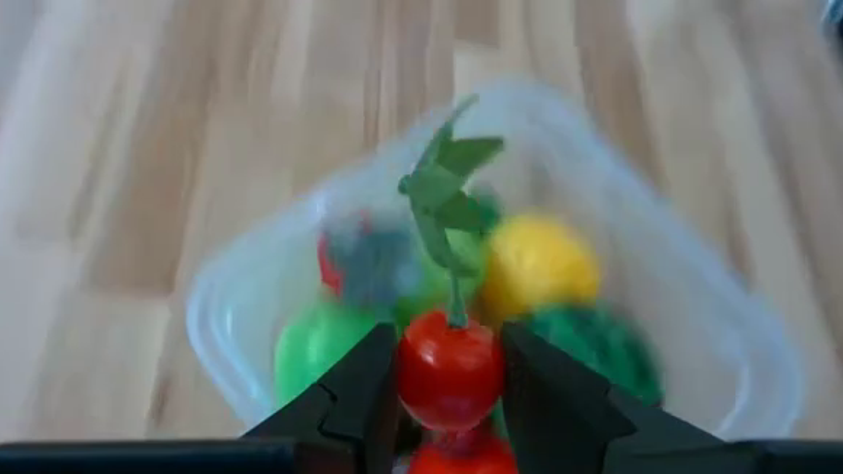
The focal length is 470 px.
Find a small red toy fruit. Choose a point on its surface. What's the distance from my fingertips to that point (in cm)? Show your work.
Where the fingertips would meet: at (457, 348), depth ≈ 11.0 cm
Small red toy fruit: at (449, 368), depth ≈ 9.1 cm
Ahead = object depth - fingertip depth = 9.1 - 11.0 = -1.9 cm
Right of the fingertips ≈ -0.3 cm
Down from the fingertips ≈ 0.1 cm
Distance = √(ahead² + right² + down²) = √((-1.9)² + (-0.3)² + 0.1²) = 1.9 cm
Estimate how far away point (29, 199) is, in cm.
21.8
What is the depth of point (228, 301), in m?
0.22
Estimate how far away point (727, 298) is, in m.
0.28
